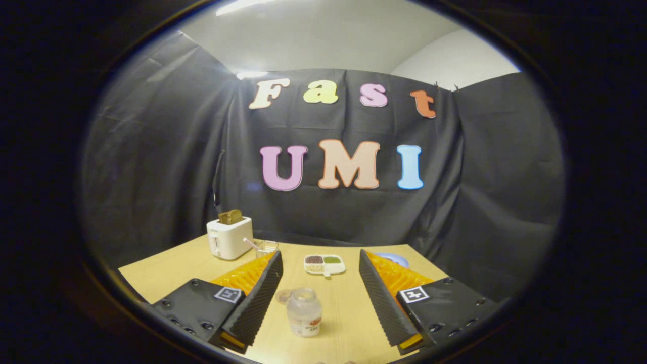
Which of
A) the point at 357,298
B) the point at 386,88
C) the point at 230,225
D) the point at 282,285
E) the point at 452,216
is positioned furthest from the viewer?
the point at 386,88

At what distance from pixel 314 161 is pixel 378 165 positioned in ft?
1.184

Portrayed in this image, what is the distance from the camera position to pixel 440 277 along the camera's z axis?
0.408 metres

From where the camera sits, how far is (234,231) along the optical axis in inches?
21.06

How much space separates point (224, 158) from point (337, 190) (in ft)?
2.603

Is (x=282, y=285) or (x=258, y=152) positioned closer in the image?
(x=282, y=285)

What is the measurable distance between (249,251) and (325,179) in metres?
0.573

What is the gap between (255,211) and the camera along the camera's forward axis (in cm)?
94.5

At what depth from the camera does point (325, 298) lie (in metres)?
0.363

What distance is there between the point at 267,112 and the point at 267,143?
27.2cm

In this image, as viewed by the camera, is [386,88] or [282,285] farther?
[386,88]

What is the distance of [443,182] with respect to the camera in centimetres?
83.6

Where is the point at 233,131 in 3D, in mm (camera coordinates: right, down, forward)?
(-650, -451, 948)

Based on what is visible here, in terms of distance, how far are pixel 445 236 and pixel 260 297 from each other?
1128 mm

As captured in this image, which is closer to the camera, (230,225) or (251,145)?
(230,225)

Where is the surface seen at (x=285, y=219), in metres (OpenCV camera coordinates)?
(-0.246, 0.210, 0.926)

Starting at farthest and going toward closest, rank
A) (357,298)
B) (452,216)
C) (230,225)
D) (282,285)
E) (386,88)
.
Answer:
1. (386,88)
2. (452,216)
3. (230,225)
4. (282,285)
5. (357,298)

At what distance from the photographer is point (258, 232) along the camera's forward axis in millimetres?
941

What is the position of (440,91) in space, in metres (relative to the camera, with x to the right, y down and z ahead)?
(0.903, -0.890, 0.857)

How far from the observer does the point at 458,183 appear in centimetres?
80.8

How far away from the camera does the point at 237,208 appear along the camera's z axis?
3.120ft

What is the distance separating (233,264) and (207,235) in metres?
0.396

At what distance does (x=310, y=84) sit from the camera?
0.958 m
